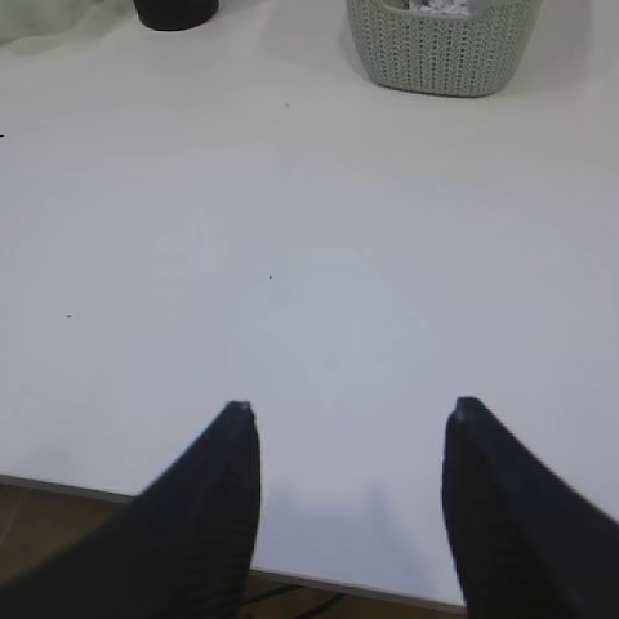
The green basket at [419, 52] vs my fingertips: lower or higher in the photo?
Higher.
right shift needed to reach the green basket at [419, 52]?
Yes.
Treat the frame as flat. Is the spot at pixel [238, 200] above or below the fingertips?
Above.
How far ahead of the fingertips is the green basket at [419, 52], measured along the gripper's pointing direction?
0.413 meters.
